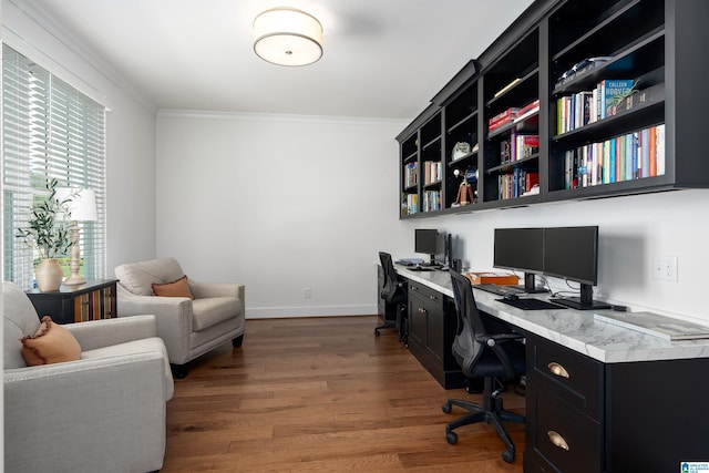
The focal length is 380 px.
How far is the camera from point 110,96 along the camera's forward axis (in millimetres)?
3598

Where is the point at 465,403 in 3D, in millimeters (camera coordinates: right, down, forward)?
(689, 1035, 2340)

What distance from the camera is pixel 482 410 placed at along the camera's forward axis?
224 centimetres

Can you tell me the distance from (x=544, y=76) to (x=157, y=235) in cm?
446

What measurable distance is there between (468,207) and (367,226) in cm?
215

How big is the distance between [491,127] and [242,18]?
193 cm

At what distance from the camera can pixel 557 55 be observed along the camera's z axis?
2.06 m

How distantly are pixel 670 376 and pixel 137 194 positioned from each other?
4630 millimetres

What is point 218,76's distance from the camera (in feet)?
11.9

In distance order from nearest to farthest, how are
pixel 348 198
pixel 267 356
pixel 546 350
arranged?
pixel 546 350, pixel 267 356, pixel 348 198

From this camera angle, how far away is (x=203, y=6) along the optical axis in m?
2.48

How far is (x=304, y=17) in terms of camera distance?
7.89 ft

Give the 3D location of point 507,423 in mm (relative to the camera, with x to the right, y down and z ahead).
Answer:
(985, 1202, 2428)

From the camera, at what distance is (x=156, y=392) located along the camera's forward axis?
5.98ft

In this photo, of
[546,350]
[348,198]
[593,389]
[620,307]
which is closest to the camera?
[593,389]

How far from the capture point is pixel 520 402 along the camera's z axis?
2.65m

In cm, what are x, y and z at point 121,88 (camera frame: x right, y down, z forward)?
(-233, -149, 378)

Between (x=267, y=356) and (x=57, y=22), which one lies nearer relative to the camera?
(x=57, y=22)

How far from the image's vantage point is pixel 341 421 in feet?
7.76

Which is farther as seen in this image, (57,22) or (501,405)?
(57,22)

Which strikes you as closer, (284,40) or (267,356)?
(284,40)

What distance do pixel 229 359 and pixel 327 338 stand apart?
1.05 metres

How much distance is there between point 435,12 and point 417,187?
2205 millimetres
